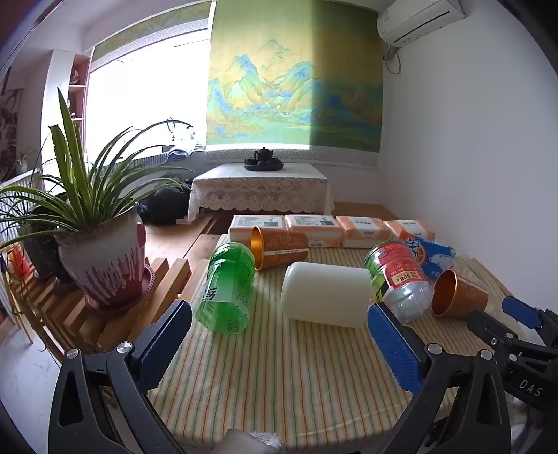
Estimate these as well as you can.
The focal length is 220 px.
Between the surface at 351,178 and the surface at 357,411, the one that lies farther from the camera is the surface at 351,178.
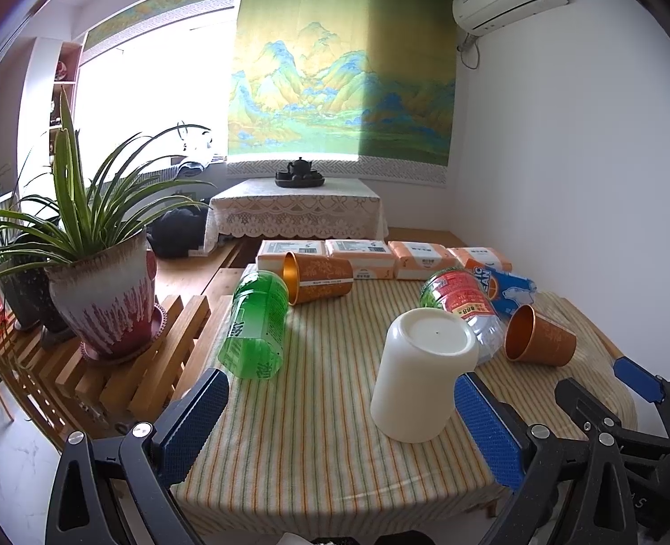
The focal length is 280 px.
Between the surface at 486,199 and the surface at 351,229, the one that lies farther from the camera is the surface at 486,199.
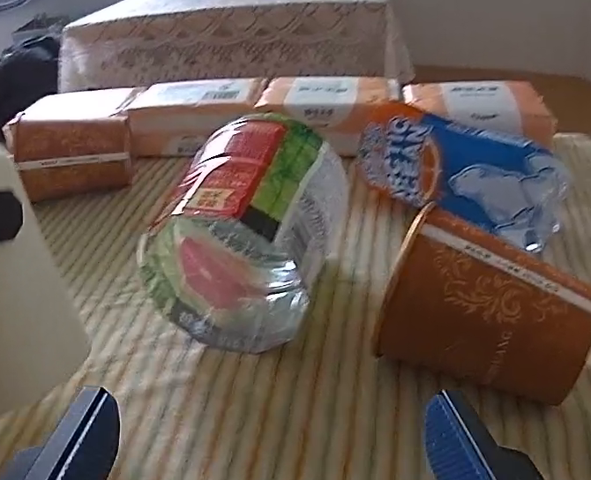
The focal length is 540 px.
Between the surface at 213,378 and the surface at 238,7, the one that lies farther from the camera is the surface at 238,7.
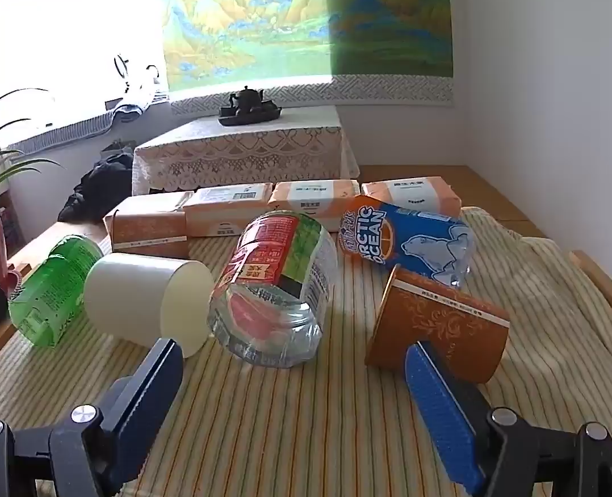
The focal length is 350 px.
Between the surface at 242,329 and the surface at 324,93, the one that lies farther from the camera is the surface at 324,93.
